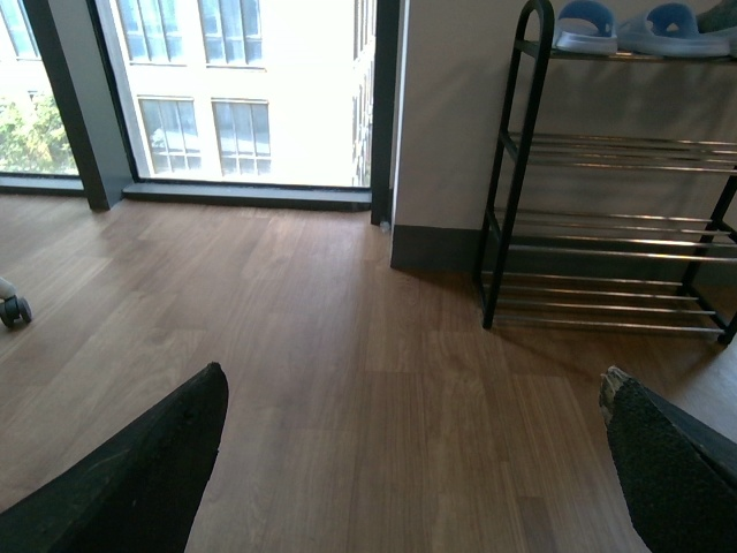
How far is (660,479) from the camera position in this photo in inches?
3.09

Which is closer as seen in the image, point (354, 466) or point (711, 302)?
point (354, 466)

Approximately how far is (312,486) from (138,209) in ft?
3.827

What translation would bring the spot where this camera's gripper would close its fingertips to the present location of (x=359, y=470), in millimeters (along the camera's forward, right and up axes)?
(540, -20, -241)

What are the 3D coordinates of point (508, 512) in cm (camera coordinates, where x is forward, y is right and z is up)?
(59.2, 18.2, -29.7)

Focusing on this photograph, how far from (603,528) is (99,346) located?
86.9 cm

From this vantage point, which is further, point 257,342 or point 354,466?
point 257,342

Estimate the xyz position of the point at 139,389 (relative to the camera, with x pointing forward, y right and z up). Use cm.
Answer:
(75.9, -37.9, -17.8)

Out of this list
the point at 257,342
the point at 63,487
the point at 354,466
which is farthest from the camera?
the point at 257,342

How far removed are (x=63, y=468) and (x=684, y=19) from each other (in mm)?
1099

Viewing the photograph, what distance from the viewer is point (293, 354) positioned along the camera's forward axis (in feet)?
2.756

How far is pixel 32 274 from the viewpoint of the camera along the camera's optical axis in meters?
1.094

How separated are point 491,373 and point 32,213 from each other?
144.8 cm

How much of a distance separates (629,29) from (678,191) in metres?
0.451

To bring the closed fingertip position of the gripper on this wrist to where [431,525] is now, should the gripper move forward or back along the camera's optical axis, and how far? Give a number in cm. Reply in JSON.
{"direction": "forward", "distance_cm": 47.4}

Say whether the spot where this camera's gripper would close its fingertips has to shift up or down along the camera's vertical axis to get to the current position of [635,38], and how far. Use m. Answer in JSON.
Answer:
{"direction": "up", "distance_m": 0.387}

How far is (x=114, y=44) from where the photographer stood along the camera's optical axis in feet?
4.580

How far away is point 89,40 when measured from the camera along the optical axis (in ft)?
4.340

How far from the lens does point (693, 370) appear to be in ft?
2.655

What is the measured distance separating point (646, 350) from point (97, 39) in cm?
165.0

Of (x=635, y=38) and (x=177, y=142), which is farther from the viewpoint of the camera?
(x=177, y=142)

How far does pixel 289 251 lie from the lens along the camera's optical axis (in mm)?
1197

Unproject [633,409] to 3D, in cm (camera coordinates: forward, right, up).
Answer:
(8.6, 5.0, -2.4)

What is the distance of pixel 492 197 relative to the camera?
3.358 feet

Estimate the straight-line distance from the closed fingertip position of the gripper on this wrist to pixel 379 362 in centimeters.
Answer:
73.2

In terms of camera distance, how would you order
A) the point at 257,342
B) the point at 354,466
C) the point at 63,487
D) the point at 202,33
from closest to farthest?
the point at 63,487, the point at 354,466, the point at 257,342, the point at 202,33

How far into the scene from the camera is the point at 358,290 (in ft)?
3.382
